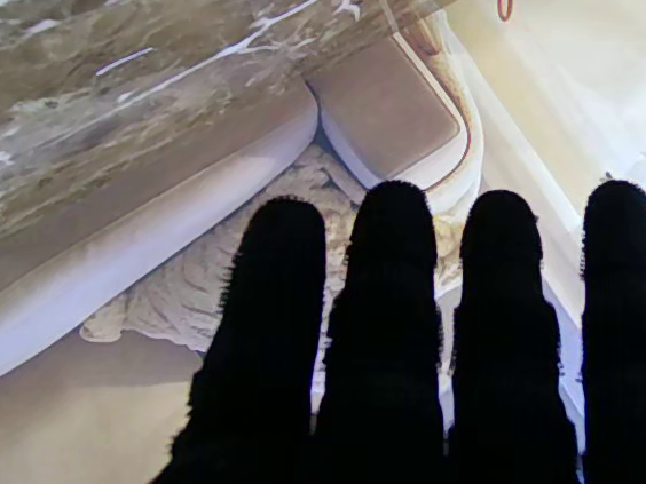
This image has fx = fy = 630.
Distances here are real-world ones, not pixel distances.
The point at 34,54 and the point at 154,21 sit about 0.04 m from each other.
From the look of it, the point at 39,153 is 0.36 m from the camera.
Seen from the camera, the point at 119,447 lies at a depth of 0.54 m.
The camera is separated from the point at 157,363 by 0.55 m.
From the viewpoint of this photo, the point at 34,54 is 0.24 m away.
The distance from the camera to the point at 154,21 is 0.26 m.
